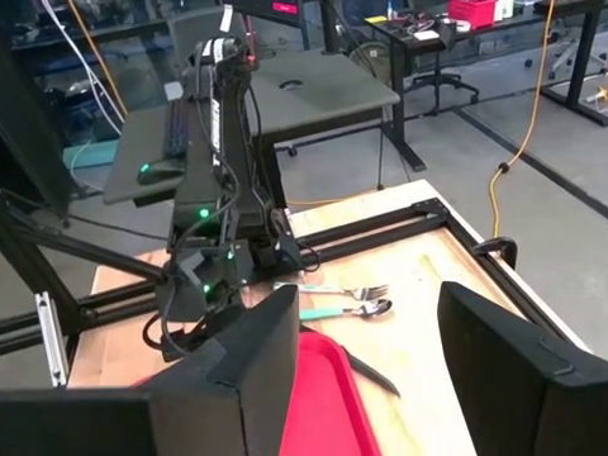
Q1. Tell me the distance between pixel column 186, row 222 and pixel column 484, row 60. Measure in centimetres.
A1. About 414.4cm.

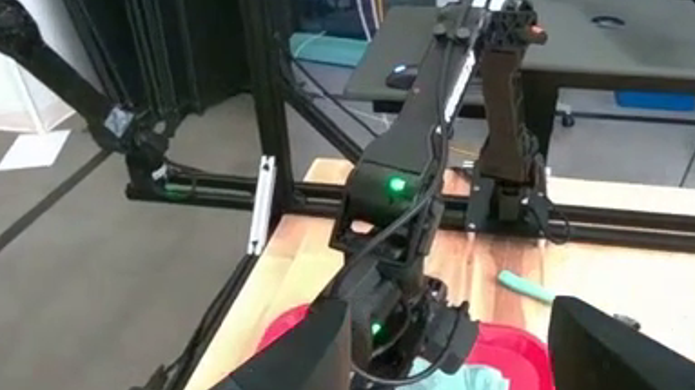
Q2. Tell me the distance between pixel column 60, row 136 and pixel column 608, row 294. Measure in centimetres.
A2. About 299.8cm.

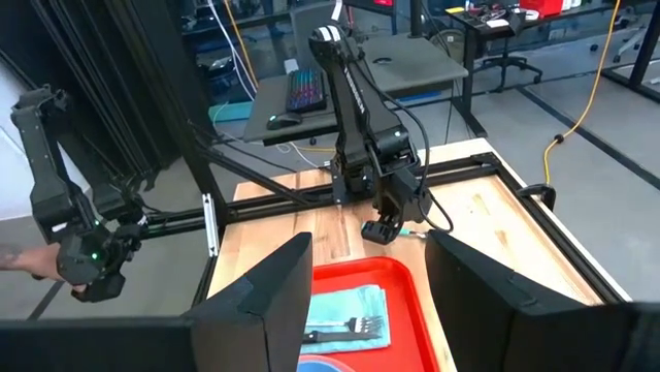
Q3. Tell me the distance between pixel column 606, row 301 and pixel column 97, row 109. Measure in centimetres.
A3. About 301.4cm.

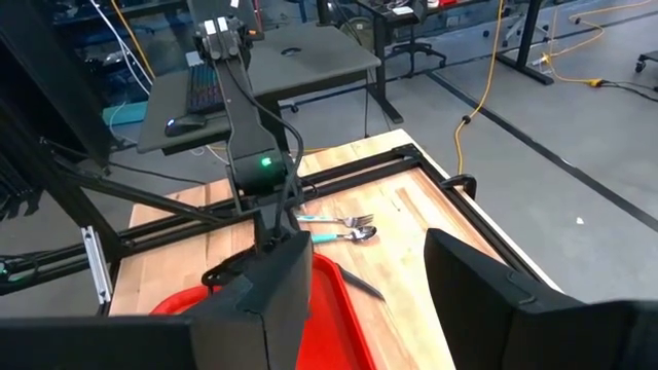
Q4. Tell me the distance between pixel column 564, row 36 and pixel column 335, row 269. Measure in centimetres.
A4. About 413.4cm.

